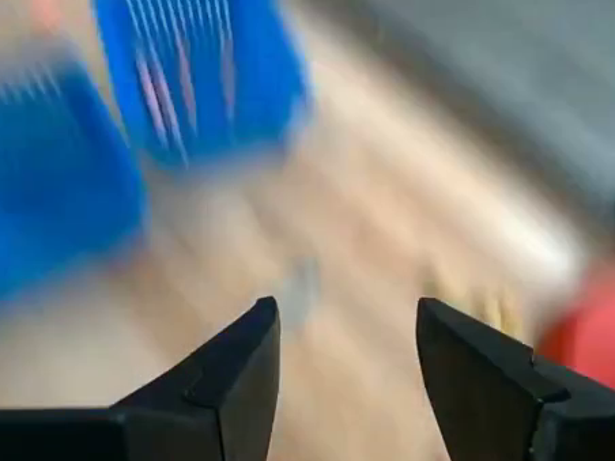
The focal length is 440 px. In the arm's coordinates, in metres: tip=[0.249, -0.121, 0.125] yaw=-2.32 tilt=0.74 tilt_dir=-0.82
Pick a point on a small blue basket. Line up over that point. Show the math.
Small blue basket: at (7, 193)
Where the gripper would land: (316, 372)
Offset right in the image ≈ -0.193 m
Offset up in the image ≈ 0.105 m
Image right, in the arm's axes = (cos(yaw), sin(yaw)) = (cos(-2.32), sin(-2.32)) = (-0.681, -0.732)
Image up, in the arm's axes = (-sin(yaw), cos(yaw)) = (0.732, -0.681)
Move = offset right · image right + offset up · image up = -0.193 · (-0.681, -0.732) + 0.105 · (0.732, -0.681) = (0.208, 0.070) m
Goal = tip + move = (0.249, -0.121) + (0.208, 0.070) = (0.457, -0.051) m
Length of the move = √(0.208² + 0.070²) = 0.219 m
Lined up before the move (within 0.02 m)? 0.219 ≥ 0.02, so no
